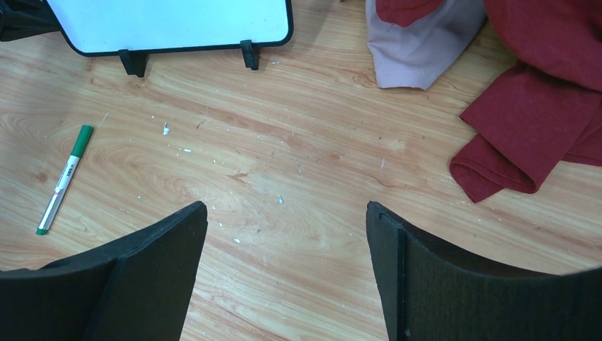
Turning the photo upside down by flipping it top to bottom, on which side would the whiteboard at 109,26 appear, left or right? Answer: left
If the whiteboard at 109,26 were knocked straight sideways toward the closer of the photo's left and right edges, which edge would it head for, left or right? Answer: left
